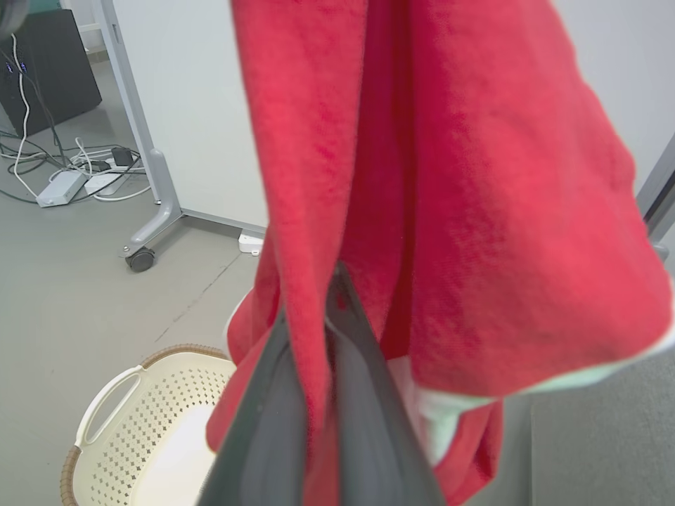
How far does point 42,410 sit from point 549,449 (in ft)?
2.49

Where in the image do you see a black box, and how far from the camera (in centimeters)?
(41, 64), 139.8 centimeters

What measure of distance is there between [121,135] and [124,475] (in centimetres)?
146.2

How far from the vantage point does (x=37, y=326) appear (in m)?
0.68

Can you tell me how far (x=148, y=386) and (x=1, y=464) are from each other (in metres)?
0.29

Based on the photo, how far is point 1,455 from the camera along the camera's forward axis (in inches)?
19.18

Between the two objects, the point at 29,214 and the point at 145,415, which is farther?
the point at 29,214

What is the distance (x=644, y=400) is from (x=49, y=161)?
1706mm

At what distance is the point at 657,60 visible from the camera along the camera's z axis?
1.383 ft

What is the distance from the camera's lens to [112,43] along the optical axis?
64.5 cm

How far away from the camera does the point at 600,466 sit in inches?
11.31

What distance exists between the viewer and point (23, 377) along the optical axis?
1.935 ft

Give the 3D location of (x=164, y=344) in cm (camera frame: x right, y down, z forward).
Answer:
(-33.9, 18.0, 65.7)

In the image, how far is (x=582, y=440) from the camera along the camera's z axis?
32.6cm

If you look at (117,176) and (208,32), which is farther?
(117,176)

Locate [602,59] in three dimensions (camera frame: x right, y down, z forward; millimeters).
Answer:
(346, -253, 440)

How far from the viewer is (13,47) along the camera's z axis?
3.872ft

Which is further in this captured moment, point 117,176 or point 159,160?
point 117,176
